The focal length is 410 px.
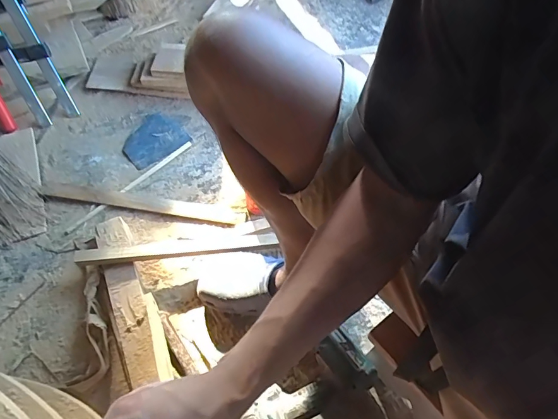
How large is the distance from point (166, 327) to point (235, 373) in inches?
16.53

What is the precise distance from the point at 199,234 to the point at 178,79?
37.4 centimetres

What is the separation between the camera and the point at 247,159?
18.98 inches

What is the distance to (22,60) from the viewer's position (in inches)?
34.41

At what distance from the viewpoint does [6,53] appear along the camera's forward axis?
843mm

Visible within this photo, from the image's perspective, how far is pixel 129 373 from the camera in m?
0.65

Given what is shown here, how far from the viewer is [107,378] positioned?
0.67 meters

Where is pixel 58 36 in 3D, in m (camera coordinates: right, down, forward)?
(-0.536, -0.419, 0.986)

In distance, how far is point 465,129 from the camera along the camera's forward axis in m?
0.31

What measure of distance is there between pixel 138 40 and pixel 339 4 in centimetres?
56.8

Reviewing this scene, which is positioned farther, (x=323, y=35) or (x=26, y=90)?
(x=323, y=35)

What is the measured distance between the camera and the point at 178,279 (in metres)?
0.76

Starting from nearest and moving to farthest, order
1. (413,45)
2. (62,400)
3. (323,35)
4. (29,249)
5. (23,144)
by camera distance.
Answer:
(413,45), (62,400), (29,249), (23,144), (323,35)

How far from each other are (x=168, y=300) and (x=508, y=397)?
1.874ft

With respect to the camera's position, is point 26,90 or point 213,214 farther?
point 26,90

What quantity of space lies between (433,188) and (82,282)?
2.136ft

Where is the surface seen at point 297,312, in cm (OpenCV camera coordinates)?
(1.6, 8.8, 34.6)

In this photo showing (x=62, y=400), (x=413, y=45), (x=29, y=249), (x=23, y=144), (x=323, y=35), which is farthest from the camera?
(x=323, y=35)

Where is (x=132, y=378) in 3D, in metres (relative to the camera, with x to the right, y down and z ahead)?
(-0.232, 0.268, 0.642)

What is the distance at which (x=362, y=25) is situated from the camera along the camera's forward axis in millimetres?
1111

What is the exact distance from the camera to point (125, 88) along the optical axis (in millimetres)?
987

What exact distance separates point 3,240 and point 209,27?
0.67 meters

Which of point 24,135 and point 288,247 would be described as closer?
point 288,247
